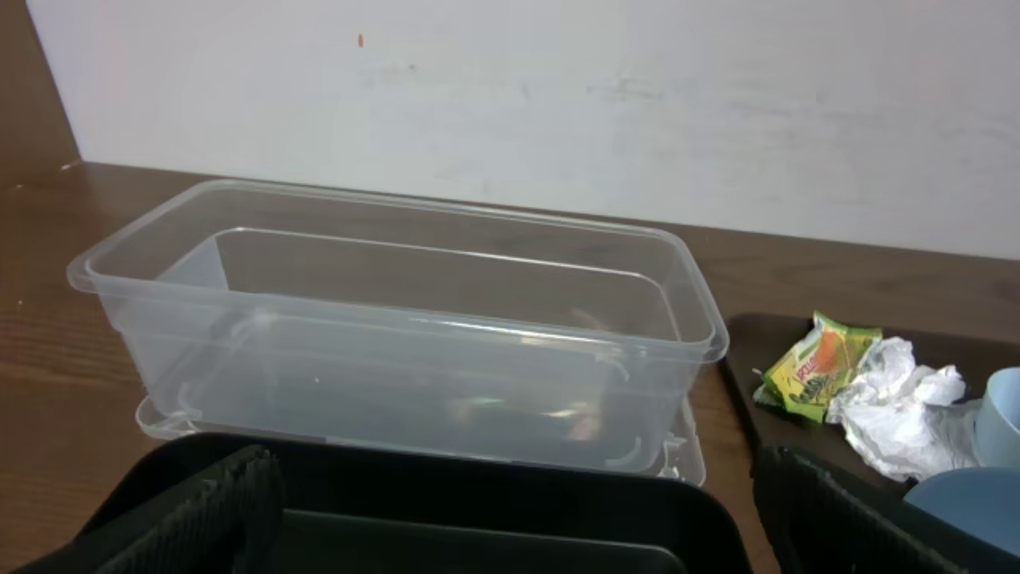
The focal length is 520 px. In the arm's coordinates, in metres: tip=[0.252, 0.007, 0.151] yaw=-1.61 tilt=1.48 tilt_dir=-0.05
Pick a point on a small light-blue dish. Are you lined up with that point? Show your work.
Small light-blue dish: at (972, 495)
Where the gripper would land, going straight down: below the picture
Offset right in the picture ~ 0.240 m
Offset up in the picture ~ 0.099 m
Picture right, in the arm's axes = (cos(yaw), sin(yaw)) = (cos(-1.61), sin(-1.61)) = (-0.039, -0.999)
Picture up, in the arm's axes = (-sin(yaw), cos(yaw)) = (0.999, -0.039)
Move = offset right * picture right + offset up * picture up = 0.240 * (-0.039, -0.999) + 0.099 * (0.999, -0.039) = (0.090, -0.244) m
Goal = tip + move = (0.252, 0.007) + (0.090, -0.244) = (0.342, -0.237) m
Distance to move = sqrt(0.090**2 + (-0.244)**2) = 0.260 m
Lined up (within 0.02 m)? 0.260 >= 0.02, so no
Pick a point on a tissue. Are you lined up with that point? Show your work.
Tissue: at (909, 429)
Where the gripper would land, going straight down: below the picture
Offset right in the picture ~ 0.264 m
Offset up in the picture ~ 0.164 m
Picture right, in the arm's axes = (cos(yaw), sin(yaw)) = (cos(-1.61), sin(-1.61)) = (-0.039, -0.999)
Picture up, in the arm's axes = (-sin(yaw), cos(yaw)) = (0.999, -0.039)
Move = offset right * picture right + offset up * picture up = 0.264 * (-0.039, -0.999) + 0.164 * (0.999, -0.039) = (0.154, -0.270) m
Goal = tip + move = (0.252, 0.007) + (0.154, -0.270) = (0.406, -0.263) m
Distance to move = sqrt(0.154**2 + (-0.270)**2) = 0.311 m
Lined up (within 0.02 m)? 0.311 >= 0.02, so no
